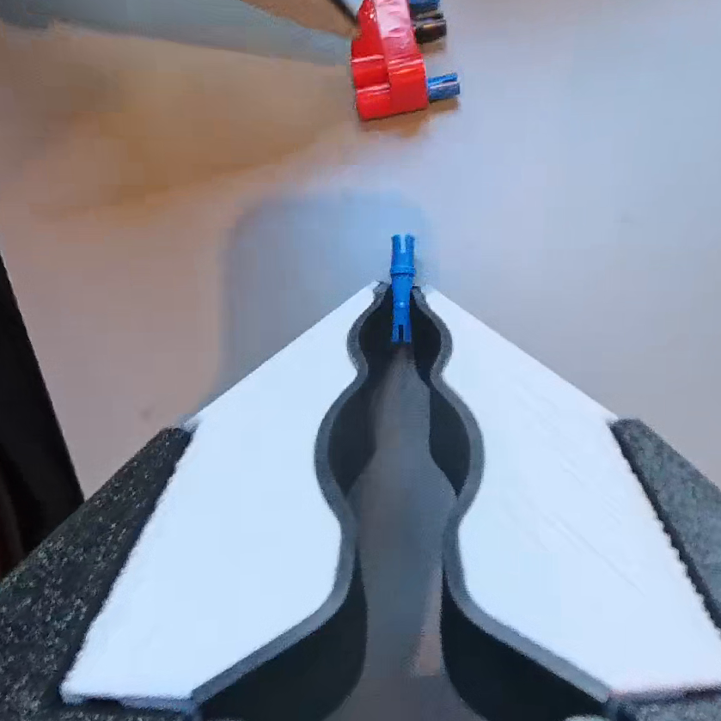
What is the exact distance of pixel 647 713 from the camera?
0.060 m

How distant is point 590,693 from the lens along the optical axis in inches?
2.44

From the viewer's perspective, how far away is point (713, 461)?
0.459 feet

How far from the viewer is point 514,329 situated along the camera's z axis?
0.498ft

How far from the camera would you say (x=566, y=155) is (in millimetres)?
158

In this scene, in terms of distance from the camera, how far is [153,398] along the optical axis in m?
0.160

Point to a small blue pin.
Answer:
[400,288]

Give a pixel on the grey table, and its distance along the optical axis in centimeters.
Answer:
[700,271], 14.8 centimeters

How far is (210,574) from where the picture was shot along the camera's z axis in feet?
0.248

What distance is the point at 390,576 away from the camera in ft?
0.476
